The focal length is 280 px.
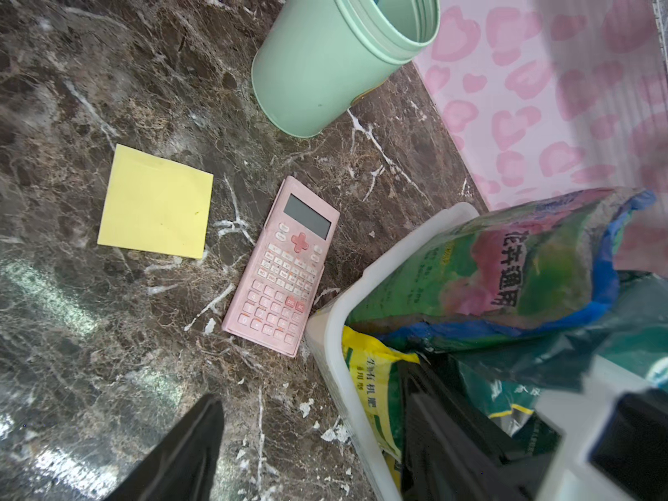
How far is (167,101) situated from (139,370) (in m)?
0.22

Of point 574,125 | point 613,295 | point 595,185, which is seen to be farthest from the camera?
point 595,185

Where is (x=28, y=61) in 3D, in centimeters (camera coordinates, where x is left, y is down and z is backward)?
(22.3, -12.9, -18.8)

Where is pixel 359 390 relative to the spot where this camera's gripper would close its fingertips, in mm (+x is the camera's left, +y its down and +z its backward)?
(-25, 51, -122)

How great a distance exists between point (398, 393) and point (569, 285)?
4.52 inches

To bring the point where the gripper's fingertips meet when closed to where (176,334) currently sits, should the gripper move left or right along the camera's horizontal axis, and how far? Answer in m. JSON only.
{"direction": "left", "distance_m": 0.128}

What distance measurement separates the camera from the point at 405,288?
238 millimetres

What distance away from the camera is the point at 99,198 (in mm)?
206

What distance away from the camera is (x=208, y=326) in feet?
0.81

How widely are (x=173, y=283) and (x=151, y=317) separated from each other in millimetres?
30

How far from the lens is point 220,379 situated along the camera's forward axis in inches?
9.74

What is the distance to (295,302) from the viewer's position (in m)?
0.28

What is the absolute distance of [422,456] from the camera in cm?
9.6

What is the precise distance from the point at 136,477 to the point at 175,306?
0.643 ft

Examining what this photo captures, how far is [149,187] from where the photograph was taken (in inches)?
8.69

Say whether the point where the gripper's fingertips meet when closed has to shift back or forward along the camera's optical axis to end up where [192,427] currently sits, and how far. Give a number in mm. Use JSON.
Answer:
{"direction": "back", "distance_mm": 21}

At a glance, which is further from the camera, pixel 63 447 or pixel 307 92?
pixel 307 92

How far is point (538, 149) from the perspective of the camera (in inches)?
20.26

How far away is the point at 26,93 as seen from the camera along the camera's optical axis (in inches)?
7.31

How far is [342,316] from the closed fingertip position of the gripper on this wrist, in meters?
0.12

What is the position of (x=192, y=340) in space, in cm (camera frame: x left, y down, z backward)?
(12.4, 7.4, -23.7)

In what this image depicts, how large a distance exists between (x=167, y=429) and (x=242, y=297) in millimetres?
114

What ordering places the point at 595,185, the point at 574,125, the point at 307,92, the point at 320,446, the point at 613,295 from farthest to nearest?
the point at 595,185 > the point at 574,125 > the point at 320,446 > the point at 307,92 > the point at 613,295

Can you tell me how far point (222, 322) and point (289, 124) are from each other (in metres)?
0.20

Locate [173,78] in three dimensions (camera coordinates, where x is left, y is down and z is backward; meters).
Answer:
(0.148, -0.149, -0.248)

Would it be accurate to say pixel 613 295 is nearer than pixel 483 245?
Yes

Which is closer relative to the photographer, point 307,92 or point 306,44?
point 306,44
